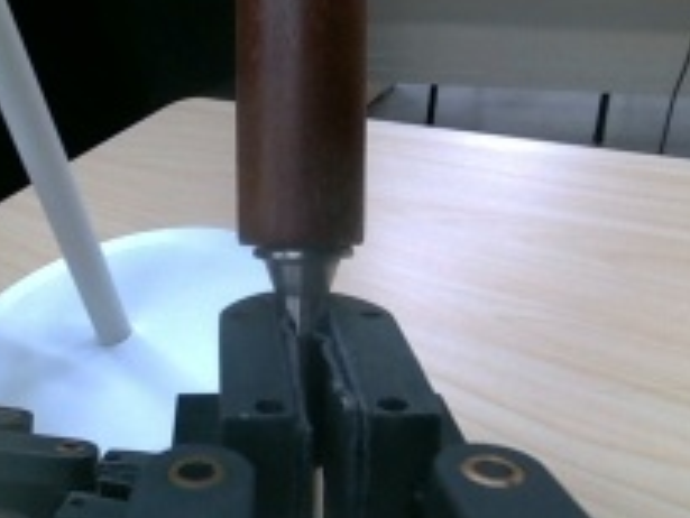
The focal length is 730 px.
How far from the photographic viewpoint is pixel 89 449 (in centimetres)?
13.2

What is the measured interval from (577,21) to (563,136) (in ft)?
1.430

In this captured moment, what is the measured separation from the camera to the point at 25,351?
372 mm

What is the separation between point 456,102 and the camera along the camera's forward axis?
2.120 metres

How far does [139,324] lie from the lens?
0.378 metres

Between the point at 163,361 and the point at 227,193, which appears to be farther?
the point at 227,193

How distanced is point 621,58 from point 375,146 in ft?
3.499

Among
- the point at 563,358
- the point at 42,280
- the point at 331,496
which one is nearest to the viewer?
the point at 331,496

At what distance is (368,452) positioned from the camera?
0.244 ft

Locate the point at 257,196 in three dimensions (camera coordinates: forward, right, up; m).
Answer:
(0.100, -0.012, 0.008)

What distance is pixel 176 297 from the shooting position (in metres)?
0.394

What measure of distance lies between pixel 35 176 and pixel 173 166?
257 mm

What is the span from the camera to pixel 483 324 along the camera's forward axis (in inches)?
14.27

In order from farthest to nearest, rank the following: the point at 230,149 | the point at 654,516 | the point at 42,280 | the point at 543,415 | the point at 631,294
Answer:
the point at 230,149 > the point at 42,280 > the point at 631,294 > the point at 543,415 > the point at 654,516

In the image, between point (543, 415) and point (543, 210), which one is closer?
point (543, 415)

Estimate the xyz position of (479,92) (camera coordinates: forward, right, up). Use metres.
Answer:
(2.147, 0.362, 0.459)

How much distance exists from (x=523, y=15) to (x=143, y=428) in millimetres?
1375

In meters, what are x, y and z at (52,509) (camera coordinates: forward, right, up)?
(0.125, -0.054, -0.046)

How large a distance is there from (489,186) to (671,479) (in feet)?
0.759

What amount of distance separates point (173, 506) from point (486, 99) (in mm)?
2139

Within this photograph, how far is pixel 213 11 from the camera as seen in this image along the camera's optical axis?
3.925 feet

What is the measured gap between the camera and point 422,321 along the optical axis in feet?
1.218

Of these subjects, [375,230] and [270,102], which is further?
[375,230]
